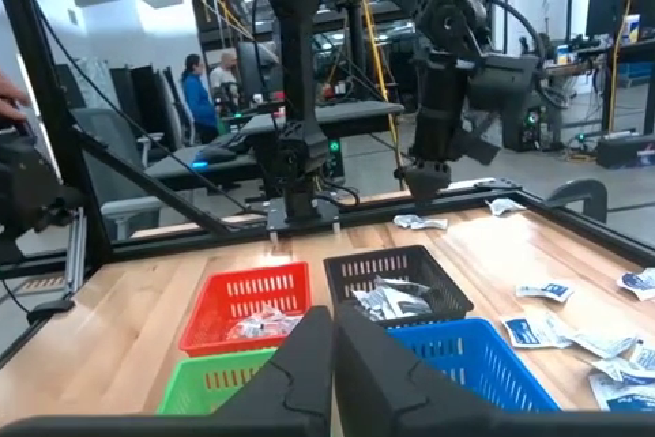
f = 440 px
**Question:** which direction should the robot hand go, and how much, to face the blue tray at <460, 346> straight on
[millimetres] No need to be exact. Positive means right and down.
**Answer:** [+116, +132]

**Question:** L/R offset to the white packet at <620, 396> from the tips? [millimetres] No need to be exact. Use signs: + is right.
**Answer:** +219

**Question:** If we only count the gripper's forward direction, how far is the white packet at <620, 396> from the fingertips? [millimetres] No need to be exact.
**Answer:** 156

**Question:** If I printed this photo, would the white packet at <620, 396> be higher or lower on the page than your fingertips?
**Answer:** lower

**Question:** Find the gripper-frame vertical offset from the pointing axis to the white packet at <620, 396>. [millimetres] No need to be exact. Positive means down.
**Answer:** +151

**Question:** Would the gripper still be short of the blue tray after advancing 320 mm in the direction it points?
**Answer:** no

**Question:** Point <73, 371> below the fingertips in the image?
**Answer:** yes

